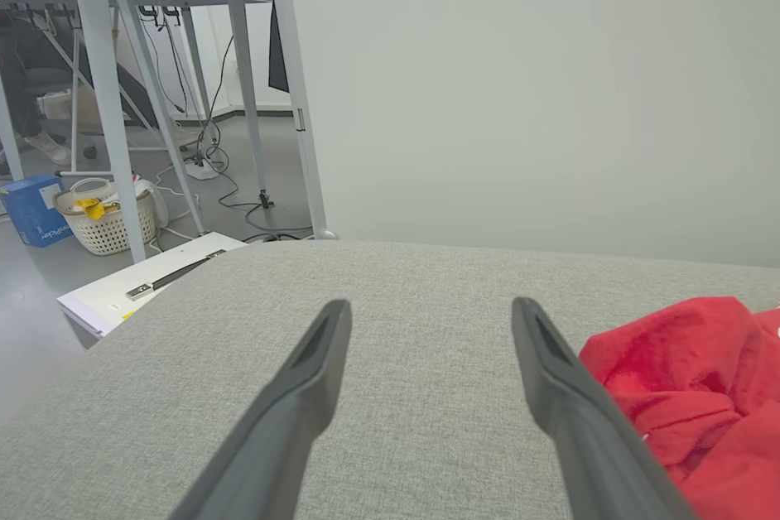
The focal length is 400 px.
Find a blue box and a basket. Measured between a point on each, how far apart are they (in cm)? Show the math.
Blue box: pixel (27, 195), depth ≈ 109.9 cm
Basket: pixel (101, 234), depth ≈ 106.6 cm
Gap in the image plane ≈ 27.7 cm
Depth gap = 109.9 − 106.6 = 3.3 cm
Distance = √(gap in the image plane² + depth gap²) = √(27.7² + 3.3²) = 27.9 cm
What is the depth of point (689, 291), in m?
0.327
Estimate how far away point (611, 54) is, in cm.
46.9
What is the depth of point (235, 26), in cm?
113.9
